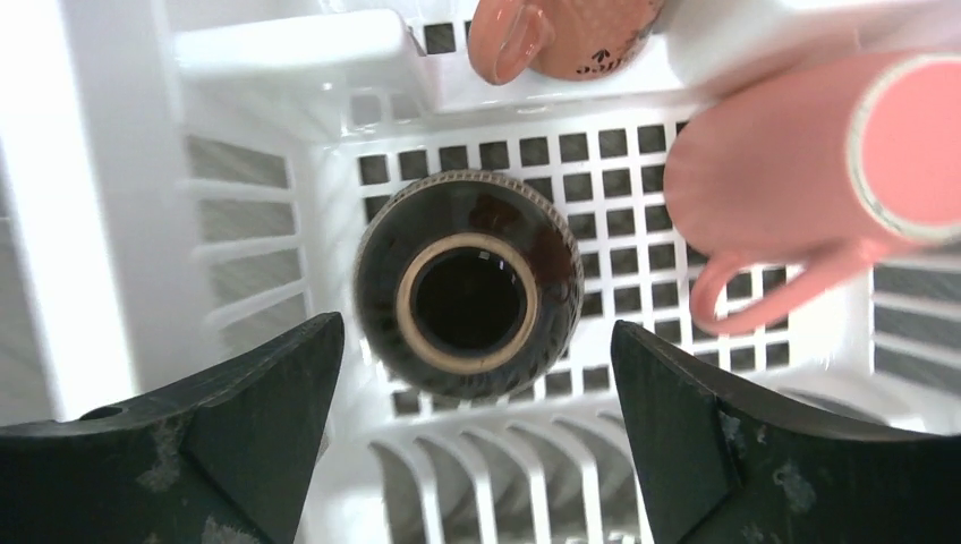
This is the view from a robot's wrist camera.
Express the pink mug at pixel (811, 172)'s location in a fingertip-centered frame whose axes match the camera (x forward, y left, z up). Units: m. (0.006, -0.109, 0.049)
